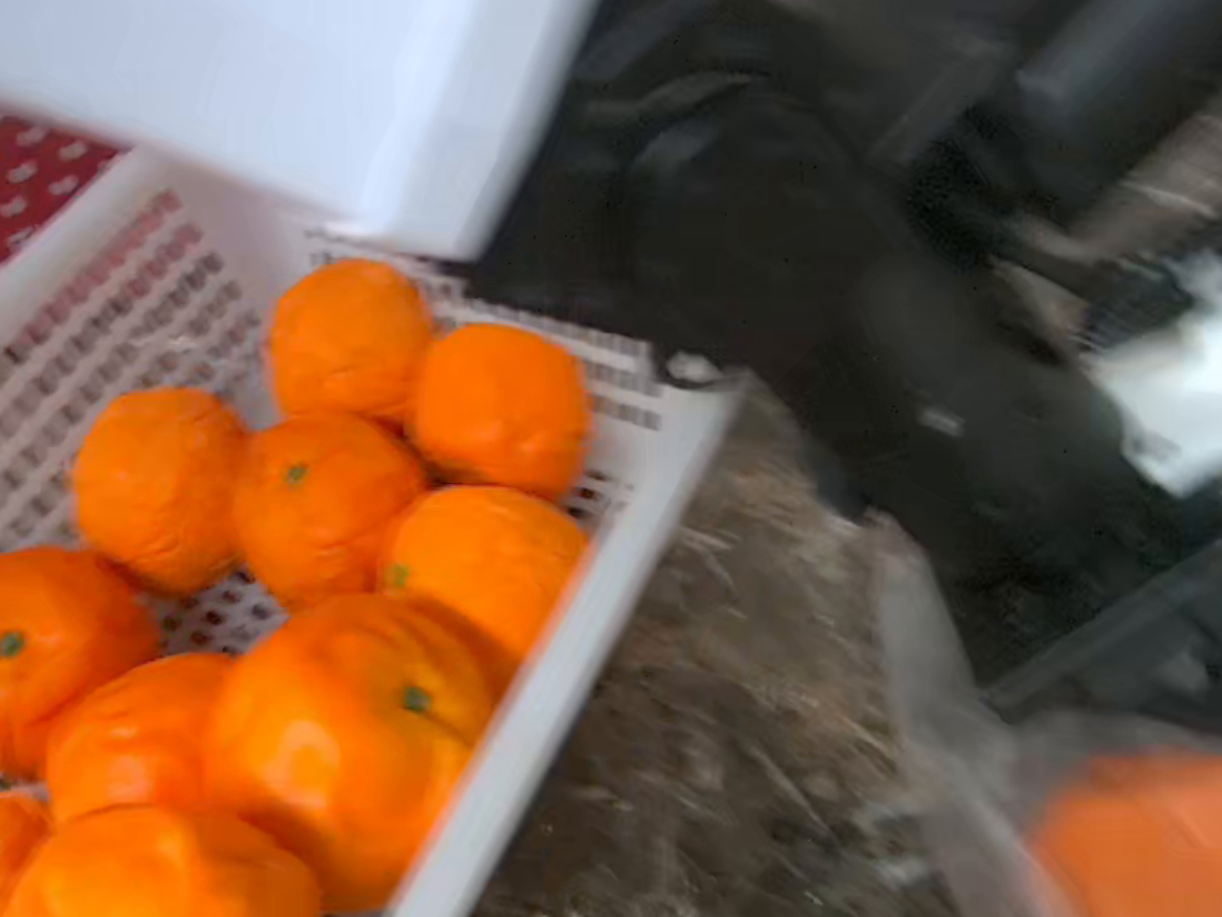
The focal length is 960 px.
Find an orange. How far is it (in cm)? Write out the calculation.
Location: (166, 444)
Edge pixels: (150, 590), (162, 389)
Size in the image = √((162 − 150)² + (590 − 389)²) = 201 px
Real size ≈ 6.8 cm
Depth = focal length × real size ÷ size in the image = 960 × 6.8 ÷ 201 = 32.5 cm
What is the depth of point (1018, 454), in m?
0.215
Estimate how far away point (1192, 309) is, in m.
0.224
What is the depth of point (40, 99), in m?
0.118
